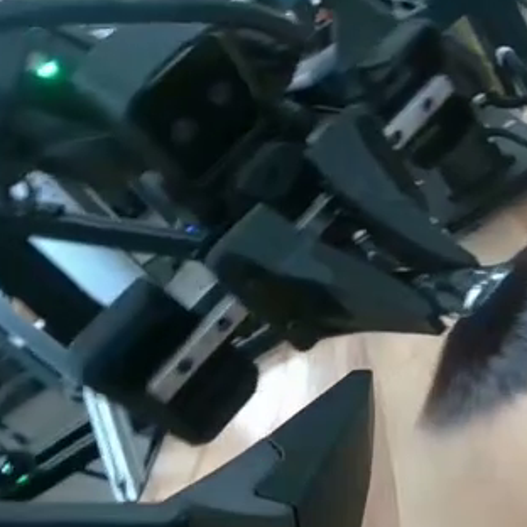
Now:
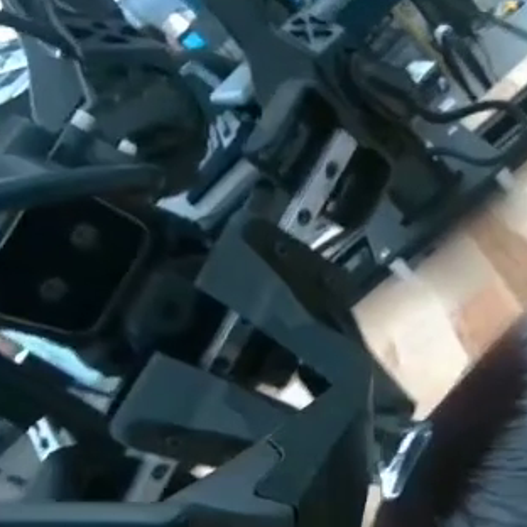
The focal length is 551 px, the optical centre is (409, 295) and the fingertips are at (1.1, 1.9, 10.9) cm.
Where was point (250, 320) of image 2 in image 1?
[345, 195]
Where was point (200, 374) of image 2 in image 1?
[293, 229]
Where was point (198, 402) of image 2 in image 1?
[287, 252]
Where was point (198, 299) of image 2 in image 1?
[301, 172]
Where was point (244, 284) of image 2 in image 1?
[345, 162]
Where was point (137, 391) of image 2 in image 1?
[235, 231]
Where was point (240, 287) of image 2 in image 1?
[342, 164]
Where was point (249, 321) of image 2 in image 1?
[341, 199]
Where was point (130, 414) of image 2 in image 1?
[225, 248]
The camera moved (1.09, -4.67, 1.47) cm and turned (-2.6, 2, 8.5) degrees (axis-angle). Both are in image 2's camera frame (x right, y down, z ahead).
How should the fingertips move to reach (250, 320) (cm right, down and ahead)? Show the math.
Same point in image 1: (345, 195)
Lens distortion: small
Without the rotation = (345, 195) rotated by (2.6, -2, -8.5) degrees = (309, 181)
Shift in y = 181 - 320 = -139 px
Pixels from centre = 181 - 295 = -114 px
Depth = (focal length * move down - pixels from centre * move ahead) / shift = (551 * (-4.67) - (-114) * 1.47) / (-139) = (-2573.17 - (-167.58)) / (-139) = -2405.59 / (-139) = 17.3 cm
Right of the camera = (x - centre x) * depth / focal length = (250 - 409) * 17.3 / 551 = -5.0 cm
Down from the camera = (y - centre y) * depth / focal length = (320 - 295) * 17.3 / 551 = 0.8 cm
Offset = (right, down, depth) - fingertips = (-5.0, 0.8, 17.3) - (1.1, 1.9, 10.9) = (-6.1, -1.1, 6.4) cm
If I closed now, would that point be between the fingertips? no
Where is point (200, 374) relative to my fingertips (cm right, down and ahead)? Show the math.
Same point in image 1: (293, 229)
Lens distortion: small
Without the rotation = (293, 229) rotated by (2.6, -2, -8.5) degrees = (262, 223)
Shift in y = 223 - 374 = -151 px
Pixels from centre = 223 - 295 = -72 px
Depth = (focal length * move down - pixels from centre * move ahead) / shift = (551 * (-4.67) - (-72) * 1.47) / (-151) = (-2573.17 - (-105.84)) / (-151) = -2467.33 / (-151) = 16.3 cm
Right of the camera = (x - centre x) * depth / focal length = (200 - 409) * 16.3 / 551 = -6.2 cm
Down from the camera = (y - centre y) * depth / focal length = (374 - 295) * 16.3 / 551 = 2.3 cm
Offset = (right, down, depth) - fingertips = (-6.2, 2.3, 16.3) - (1.1, 1.9, 10.9) = (-7.3, 0.4, 5.4) cm
If I closed now, would that point be between the fingertips? no
